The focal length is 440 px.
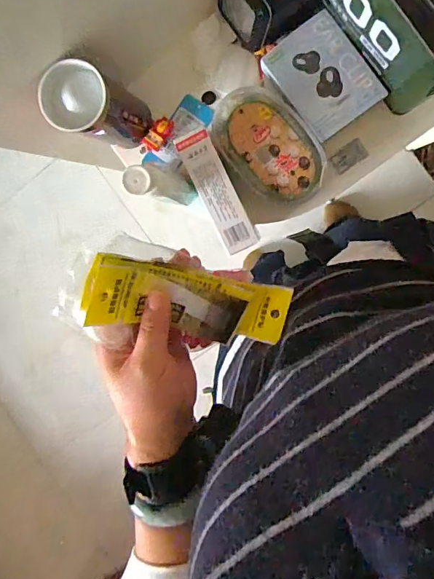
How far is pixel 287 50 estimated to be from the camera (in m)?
0.472

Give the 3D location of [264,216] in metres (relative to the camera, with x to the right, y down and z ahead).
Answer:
(0.057, -0.090, 0.515)

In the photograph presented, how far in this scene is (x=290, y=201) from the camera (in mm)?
501

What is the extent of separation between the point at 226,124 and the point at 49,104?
0.198 m

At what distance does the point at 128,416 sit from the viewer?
32.8 cm

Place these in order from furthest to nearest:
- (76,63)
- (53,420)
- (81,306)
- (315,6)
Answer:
(53,420) > (315,6) > (76,63) > (81,306)

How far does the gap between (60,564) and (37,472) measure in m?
0.355

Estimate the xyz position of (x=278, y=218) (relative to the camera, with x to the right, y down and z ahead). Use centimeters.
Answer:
(7.4, -8.8, 51.5)

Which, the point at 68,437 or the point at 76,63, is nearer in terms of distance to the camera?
the point at 76,63

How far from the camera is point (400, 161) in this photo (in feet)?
4.028

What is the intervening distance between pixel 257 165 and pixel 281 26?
0.162 metres

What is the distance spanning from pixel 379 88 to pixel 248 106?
0.483 feet

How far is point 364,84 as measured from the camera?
1.522 feet

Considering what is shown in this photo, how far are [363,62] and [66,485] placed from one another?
71.07 inches

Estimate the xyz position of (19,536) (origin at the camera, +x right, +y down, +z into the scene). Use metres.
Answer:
(-0.706, 0.866, 1.682)

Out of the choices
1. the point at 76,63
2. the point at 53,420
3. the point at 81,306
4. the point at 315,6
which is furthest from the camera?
the point at 53,420

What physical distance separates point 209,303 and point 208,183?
0.206 m

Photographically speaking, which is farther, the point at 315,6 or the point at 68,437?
the point at 68,437

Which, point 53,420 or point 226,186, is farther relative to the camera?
point 53,420

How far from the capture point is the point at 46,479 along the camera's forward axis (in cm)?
174.4

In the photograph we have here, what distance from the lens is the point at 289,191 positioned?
49.5 cm

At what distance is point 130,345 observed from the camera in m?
0.322

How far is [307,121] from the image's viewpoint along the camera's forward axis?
48.2 cm
